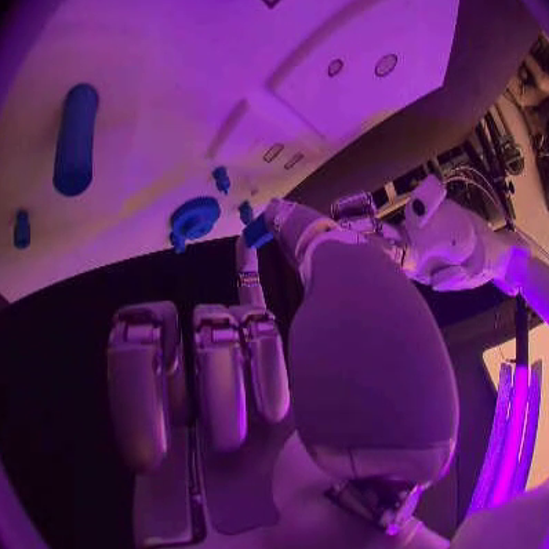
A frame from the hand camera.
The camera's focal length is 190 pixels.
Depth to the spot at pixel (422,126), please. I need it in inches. Its depth is about 8.4 in.
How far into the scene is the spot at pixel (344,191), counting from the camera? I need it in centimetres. Looks like 41.0 cm.
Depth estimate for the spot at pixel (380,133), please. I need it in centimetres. Looks like 21.1 cm.
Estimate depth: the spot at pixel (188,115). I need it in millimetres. About 99 mm.
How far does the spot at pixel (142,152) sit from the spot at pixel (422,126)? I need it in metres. Estimated: 0.379 m.
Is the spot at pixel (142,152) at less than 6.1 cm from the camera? nope
